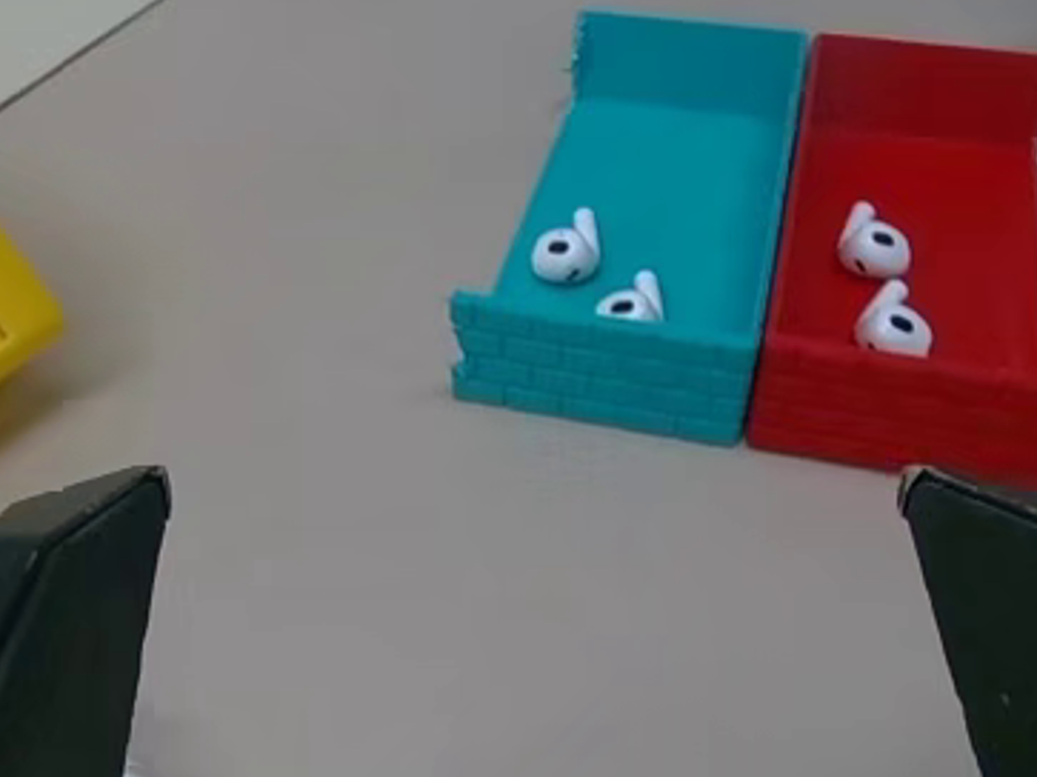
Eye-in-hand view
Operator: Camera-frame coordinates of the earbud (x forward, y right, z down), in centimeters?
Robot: [30.1, 3.7, -5.1]
